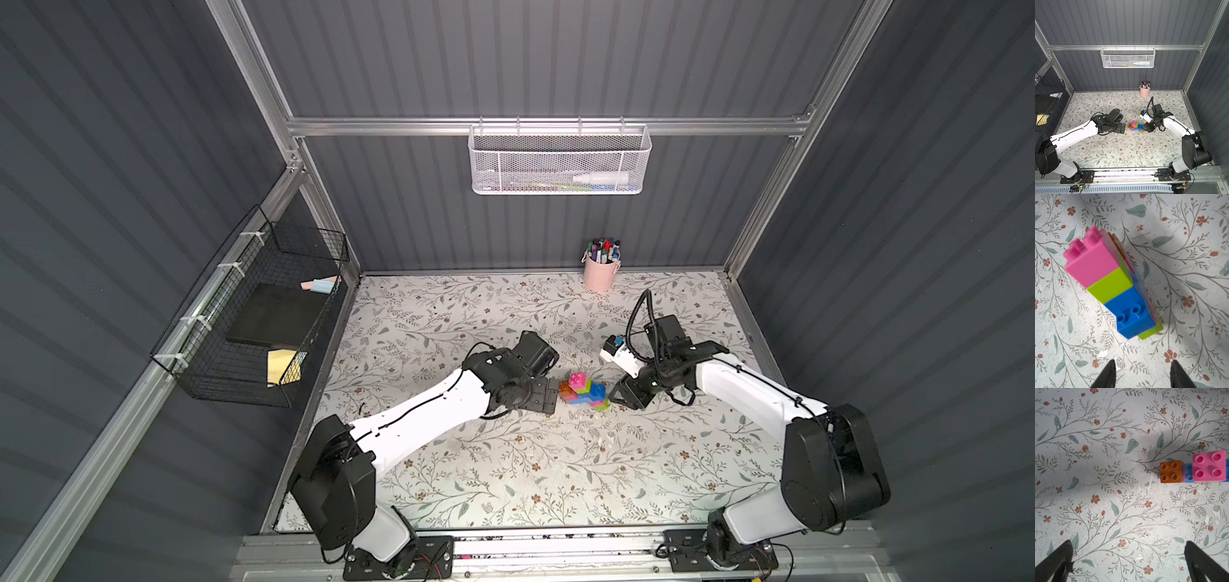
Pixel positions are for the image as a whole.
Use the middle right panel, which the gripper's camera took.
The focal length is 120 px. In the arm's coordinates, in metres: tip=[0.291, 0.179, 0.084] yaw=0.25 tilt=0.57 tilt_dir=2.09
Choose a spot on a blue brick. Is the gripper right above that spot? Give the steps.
Blue brick: at (1132, 315)
Where the gripper would land: (1154, 340)
Offset right in the picture: about -0.012 m
Offset up in the picture: about 0.037 m
Picture right, in the arm's axes = (cos(yaw), sin(yaw)) = (cos(0.25), sin(0.25)) = (0.969, 0.247)
Picture up, in the arm's axes = (-sin(yaw), cos(yaw)) = (-0.247, 0.969)
Move = offset right * picture right + offset up * picture up = -0.012 * (0.969, 0.247) + 0.037 * (-0.247, 0.969) = (-0.021, 0.033) m
Target = tip + move = (0.291, 0.179) + (-0.021, 0.033) = (0.270, 0.212) m
Length of the move = sqrt((-0.021)^2 + 0.033^2) = 0.039 m
Lined up (within 0.02 m)? 0.039 >= 0.02, so no
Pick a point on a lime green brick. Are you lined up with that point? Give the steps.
Lime green brick: at (1109, 286)
Where the gripper would land: (1154, 340)
Offset right in the picture: about -0.025 m
Offset up in the picture: about 0.058 m
Picture right, in the arm's axes = (cos(yaw), sin(yaw)) = (cos(0.25), sin(0.25)) = (0.969, 0.247)
Picture up, in the arm's axes = (-sin(yaw), cos(yaw)) = (-0.247, 0.969)
Move = offset right * picture right + offset up * picture up = -0.025 * (0.969, 0.247) + 0.058 * (-0.247, 0.969) = (-0.039, 0.050) m
Target = tip + move = (0.291, 0.179) + (-0.039, 0.050) = (0.252, 0.229) m
Length of the move = sqrt((-0.039)^2 + 0.050^2) = 0.063 m
Lined up (within 0.02 m)? 0.063 >= 0.02, so no
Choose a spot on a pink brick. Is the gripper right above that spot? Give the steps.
Pink brick: at (1091, 264)
Where the gripper would land: (1154, 340)
Offset right in the picture: about -0.033 m
Offset up in the picture: about 0.070 m
Picture right, in the arm's axes = (cos(yaw), sin(yaw)) = (cos(0.25), sin(0.25)) = (0.969, 0.247)
Picture up, in the arm's axes = (-sin(yaw), cos(yaw)) = (-0.247, 0.969)
Move = offset right * picture right + offset up * picture up = -0.033 * (0.969, 0.247) + 0.070 * (-0.247, 0.969) = (-0.049, 0.060) m
Target = tip + move = (0.291, 0.179) + (-0.049, 0.060) = (0.242, 0.239) m
Length of the move = sqrt((-0.049)^2 + 0.060^2) = 0.077 m
Lined up (within 0.02 m)? 0.077 >= 0.02, so no
